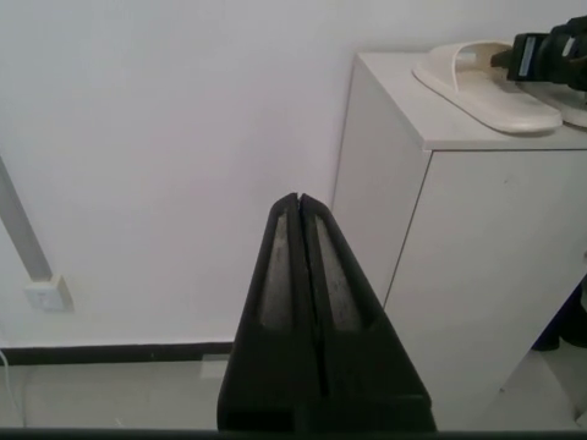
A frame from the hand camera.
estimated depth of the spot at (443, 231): 428 mm
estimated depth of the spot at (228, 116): 641 mm
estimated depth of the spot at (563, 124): 415 mm
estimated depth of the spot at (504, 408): 877 mm
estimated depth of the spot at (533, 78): 425 mm
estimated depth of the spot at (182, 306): 917 mm
